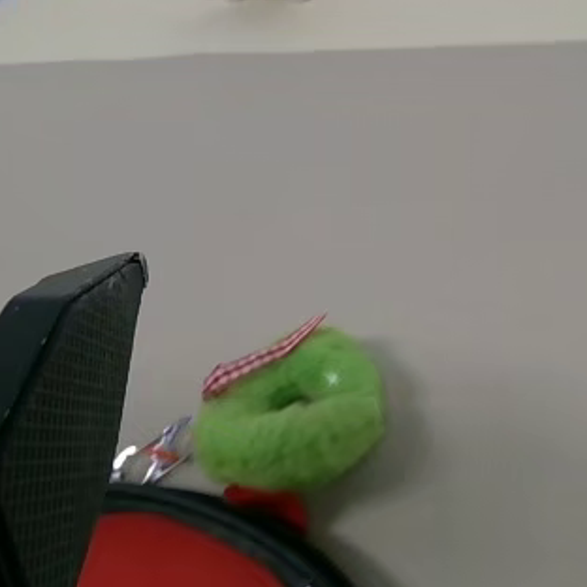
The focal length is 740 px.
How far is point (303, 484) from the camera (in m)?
0.229
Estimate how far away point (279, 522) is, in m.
0.219
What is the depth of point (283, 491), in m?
0.230
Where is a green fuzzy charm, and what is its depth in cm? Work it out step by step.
Pixel: (300, 418)
Edge pixels: (209, 477), (376, 371)
Apparent span = √((376 − 209)² + (477 − 371)²) = 198 px
True span ≈ 6.5 cm
Distance from the camera = focal length × true span / apparent span = 740 × 6.5 / 198 = 24.3 cm
